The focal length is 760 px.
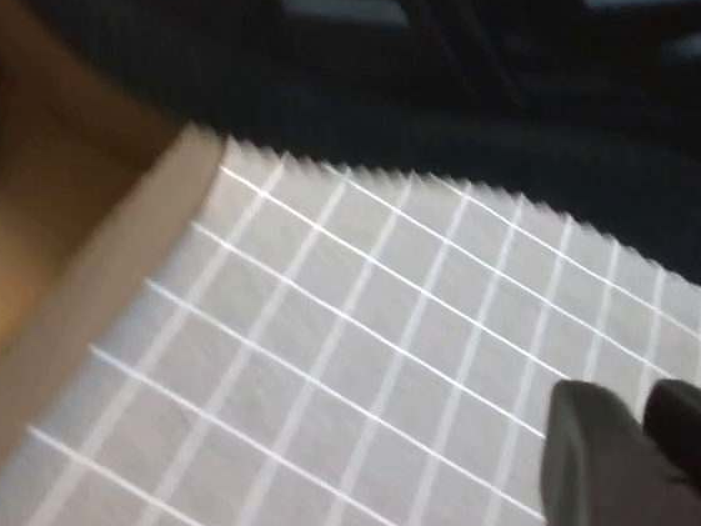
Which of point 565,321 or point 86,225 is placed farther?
point 565,321

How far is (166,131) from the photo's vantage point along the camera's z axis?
1.361ft

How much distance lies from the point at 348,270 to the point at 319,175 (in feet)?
0.24

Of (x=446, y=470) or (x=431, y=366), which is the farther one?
(x=431, y=366)

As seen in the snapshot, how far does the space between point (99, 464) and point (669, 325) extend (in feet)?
1.29

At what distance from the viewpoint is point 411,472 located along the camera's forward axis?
82mm

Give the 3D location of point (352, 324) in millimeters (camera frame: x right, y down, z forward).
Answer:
(1, 36, 446)

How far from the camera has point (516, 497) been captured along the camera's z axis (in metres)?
0.42

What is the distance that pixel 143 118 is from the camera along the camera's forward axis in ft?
1.36

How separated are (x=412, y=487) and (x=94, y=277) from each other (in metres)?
0.24

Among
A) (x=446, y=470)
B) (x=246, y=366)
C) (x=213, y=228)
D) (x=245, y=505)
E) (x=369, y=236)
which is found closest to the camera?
(x=446, y=470)

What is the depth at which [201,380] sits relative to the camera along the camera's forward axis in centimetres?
39.4

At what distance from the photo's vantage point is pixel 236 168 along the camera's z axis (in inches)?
18.82

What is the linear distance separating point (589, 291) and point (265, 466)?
27.0 cm

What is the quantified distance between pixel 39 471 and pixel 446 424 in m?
0.30

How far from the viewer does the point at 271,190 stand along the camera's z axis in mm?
479

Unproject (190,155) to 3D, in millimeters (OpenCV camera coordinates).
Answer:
(-70, -47, 334)

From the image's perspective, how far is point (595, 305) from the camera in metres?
0.53

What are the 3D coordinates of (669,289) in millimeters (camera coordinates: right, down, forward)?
(233, 19, 563)

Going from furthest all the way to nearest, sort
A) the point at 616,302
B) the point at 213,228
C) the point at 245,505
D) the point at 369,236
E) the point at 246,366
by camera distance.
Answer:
the point at 616,302 → the point at 369,236 → the point at 213,228 → the point at 246,366 → the point at 245,505

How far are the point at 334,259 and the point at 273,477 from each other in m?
0.14

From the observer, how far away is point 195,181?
37.7 cm
